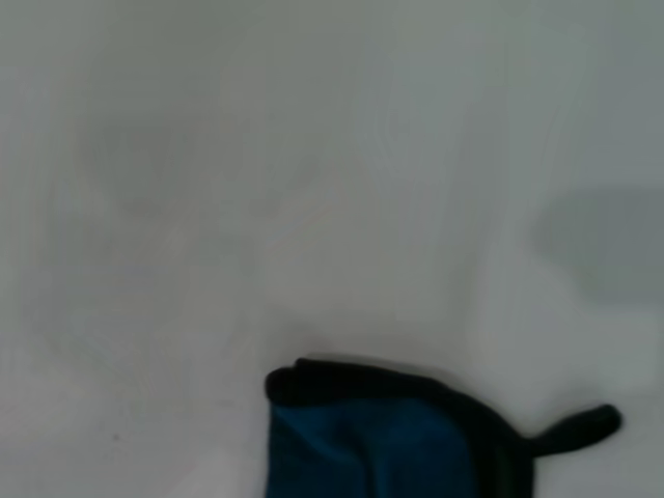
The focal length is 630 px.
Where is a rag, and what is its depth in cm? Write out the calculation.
Location: (388, 442)
Endpoints: (269, 427), (619, 427)
Span in pixels = 619 - 269 = 350 px
Physical span ≈ 14.9 cm
Depth = focal length * physical span / span in pixels = 630 * 14.9 / 350 = 26.8 cm
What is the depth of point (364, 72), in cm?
29.0
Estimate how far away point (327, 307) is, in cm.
28.1
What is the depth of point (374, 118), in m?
0.29
